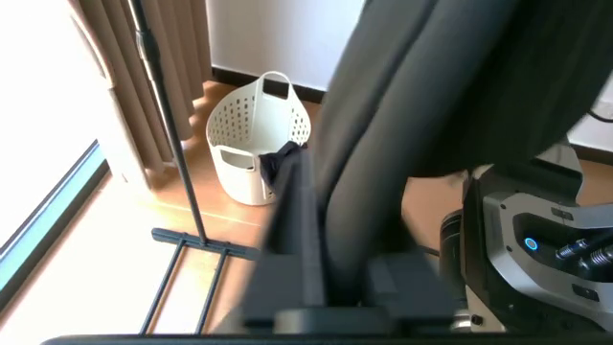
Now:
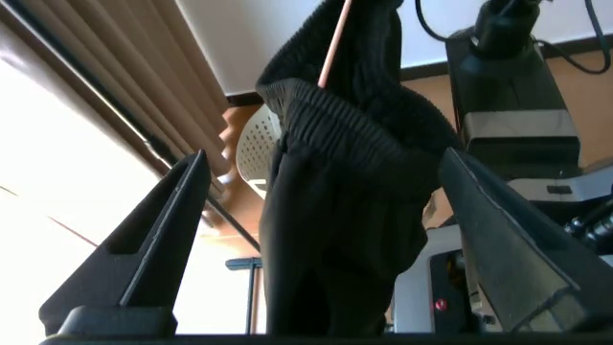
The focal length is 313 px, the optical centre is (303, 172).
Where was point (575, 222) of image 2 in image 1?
[579, 244]
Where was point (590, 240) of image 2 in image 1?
[583, 267]
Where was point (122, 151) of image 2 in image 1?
[84, 62]
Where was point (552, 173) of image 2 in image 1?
[553, 200]
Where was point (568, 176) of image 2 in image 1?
[569, 206]
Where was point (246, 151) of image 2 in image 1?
[219, 122]
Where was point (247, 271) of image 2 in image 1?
[173, 246]
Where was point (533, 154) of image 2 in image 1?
[540, 178]
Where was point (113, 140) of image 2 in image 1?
[80, 44]
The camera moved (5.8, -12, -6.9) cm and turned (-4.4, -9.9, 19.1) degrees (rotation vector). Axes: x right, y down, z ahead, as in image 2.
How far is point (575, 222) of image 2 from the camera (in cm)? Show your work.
In image 1: (579, 244)
Lens distortion: small
Without the rotation = (579, 244) rotated by (4.4, 9.9, -19.1) degrees = (698, 109)
Parallax in x = 698 - 575 = 123 px
Pixels from centre = 698 - 303 = 395 px
Depth = (focal length · move right - pixels from centre · move ahead) / parallax = (313 · 5.8 - 395 · (-6.9)) / 123 = (1815.4 - (-2725.5)) / 123 = 4540.9 / 123 = 36.9 cm
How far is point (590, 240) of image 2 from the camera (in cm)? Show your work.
In image 1: (583, 267)
Lens distortion: small
Without the rotation = (583, 267) rotated by (4.4, 9.9, -19.1) degrees = (712, 134)
Parallax in x = 712 - 590 = 122 px
Pixels from centre = 712 - 303 = 409 px
Depth = (focal length · move right - pixels from centre · move ahead) / parallax = (313 · 5.8 - 409 · (-6.9)) / 122 = (1815.4 - (-2822.1)) / 122 = 4637.5 / 122 = 38.0 cm
